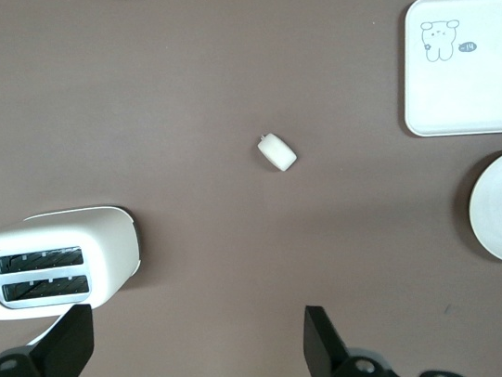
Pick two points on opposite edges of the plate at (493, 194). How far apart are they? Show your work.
True size: about 15.2 cm
Edges: (492, 163), (492, 253)
Size in the image = 253 - 163 = 90 px
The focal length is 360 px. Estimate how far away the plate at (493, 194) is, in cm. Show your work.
Distance from the camera = focal length * true size / size in the image = 360 * 15.2 / 90 = 60.8 cm
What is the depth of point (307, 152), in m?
0.616
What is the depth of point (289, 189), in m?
0.625
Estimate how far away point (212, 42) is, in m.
0.603
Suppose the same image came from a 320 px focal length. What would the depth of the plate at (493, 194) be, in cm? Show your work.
Distance from the camera = focal length * true size / size in the image = 320 * 15.2 / 90 = 54.0 cm
